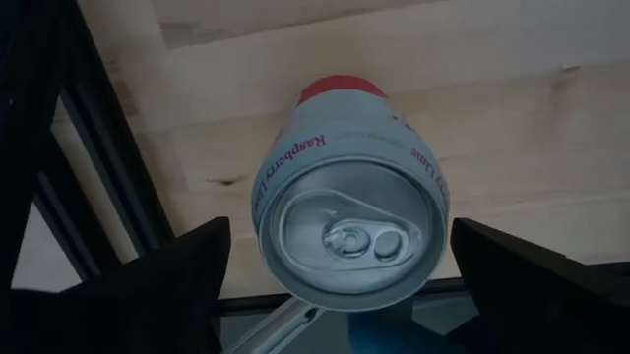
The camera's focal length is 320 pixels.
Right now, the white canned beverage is 35mm from the gripper tips.
